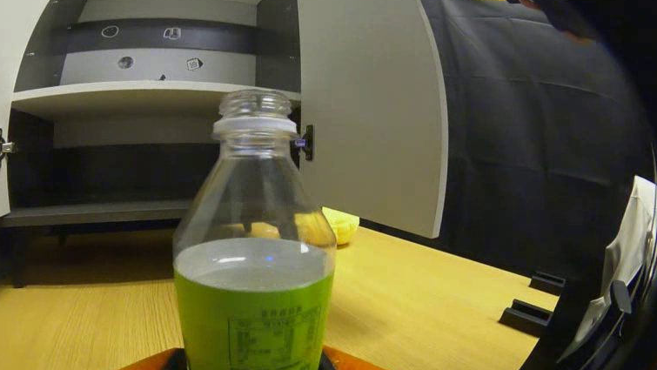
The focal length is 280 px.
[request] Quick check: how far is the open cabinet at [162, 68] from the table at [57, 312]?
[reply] approx. 636 mm
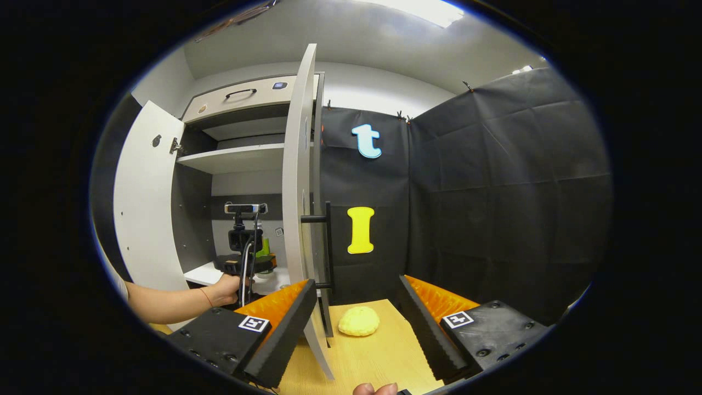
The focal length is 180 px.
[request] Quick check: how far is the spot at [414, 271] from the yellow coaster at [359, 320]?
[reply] approx. 647 mm
